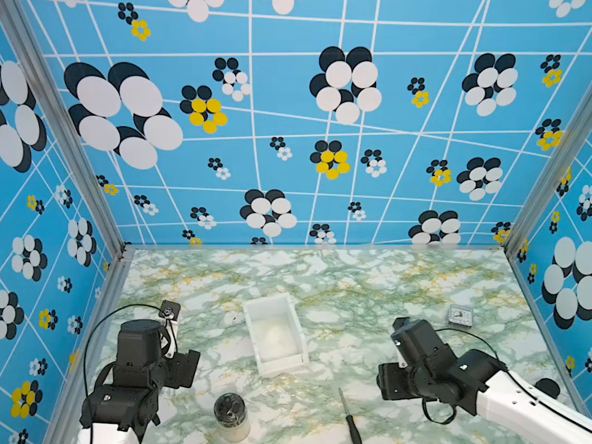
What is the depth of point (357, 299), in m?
1.11
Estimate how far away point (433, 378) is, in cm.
62.5
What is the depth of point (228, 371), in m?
0.97
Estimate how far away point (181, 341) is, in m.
1.03
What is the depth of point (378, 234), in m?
1.24
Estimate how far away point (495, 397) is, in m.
0.53
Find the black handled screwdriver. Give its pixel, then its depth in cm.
(348, 416), 89.4 cm
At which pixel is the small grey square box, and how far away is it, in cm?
(462, 316), 104.2 cm
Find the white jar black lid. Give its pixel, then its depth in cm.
(230, 410), 79.8 cm
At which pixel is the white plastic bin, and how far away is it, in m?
(278, 338), 1.028 m
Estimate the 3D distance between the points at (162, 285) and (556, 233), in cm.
105.9
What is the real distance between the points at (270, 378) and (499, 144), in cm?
79.2
